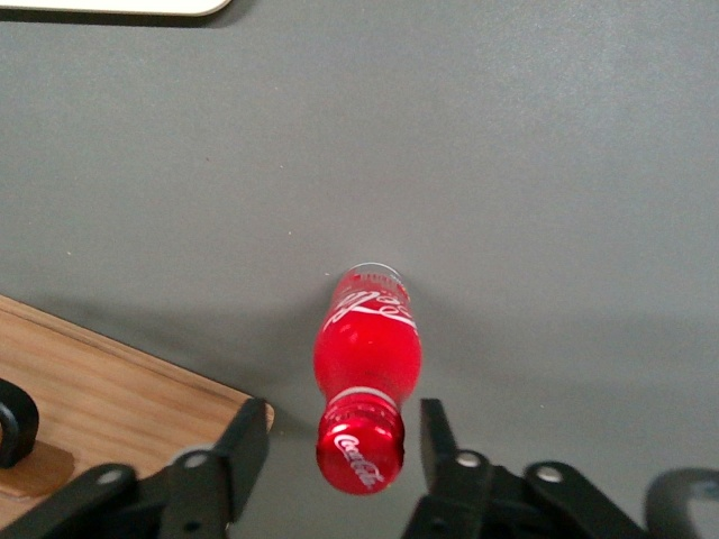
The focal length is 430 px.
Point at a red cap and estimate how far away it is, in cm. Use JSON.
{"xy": [361, 449], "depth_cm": 12.9}
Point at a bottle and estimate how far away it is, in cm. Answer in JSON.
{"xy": [367, 348], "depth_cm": 17.7}
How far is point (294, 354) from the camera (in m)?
0.324
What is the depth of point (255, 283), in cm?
31.3
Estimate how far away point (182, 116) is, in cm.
29.0
